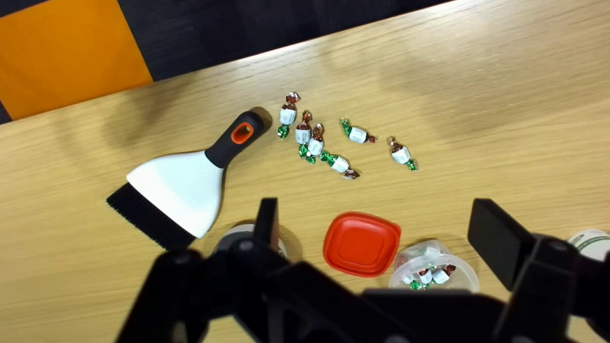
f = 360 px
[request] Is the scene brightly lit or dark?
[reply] Brightly lit
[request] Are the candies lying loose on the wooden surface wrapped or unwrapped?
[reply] Wrapped
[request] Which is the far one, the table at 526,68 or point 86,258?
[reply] Point 86,258, by depth.
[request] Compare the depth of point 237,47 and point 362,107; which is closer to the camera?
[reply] Point 362,107.
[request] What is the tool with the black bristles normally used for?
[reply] Sweeping up crumbs or dust
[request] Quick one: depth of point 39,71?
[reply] Looks like 1.359 meters.
